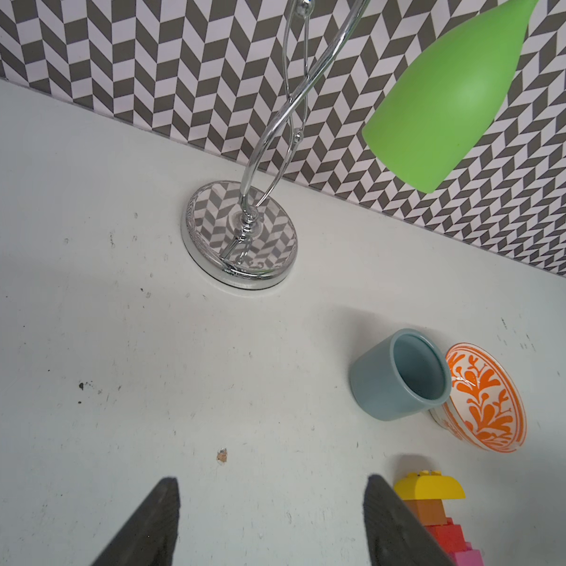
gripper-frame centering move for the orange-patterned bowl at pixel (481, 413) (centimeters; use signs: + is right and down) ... (27, 20)
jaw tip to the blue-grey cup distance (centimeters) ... 24
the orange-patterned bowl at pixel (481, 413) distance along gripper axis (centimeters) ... 23
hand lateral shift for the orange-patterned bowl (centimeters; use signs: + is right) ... 27
